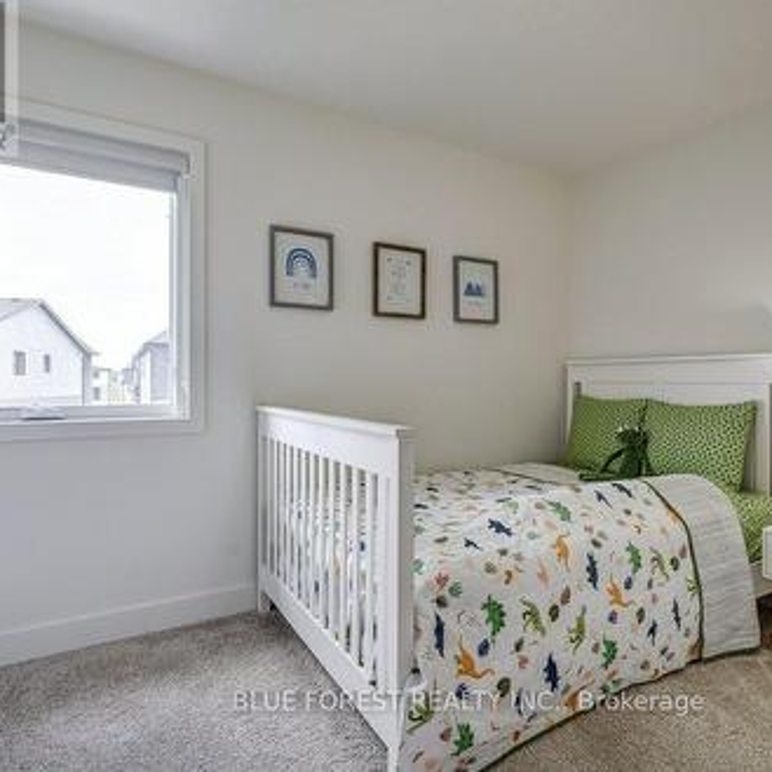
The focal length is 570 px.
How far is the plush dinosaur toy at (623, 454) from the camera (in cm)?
269.9
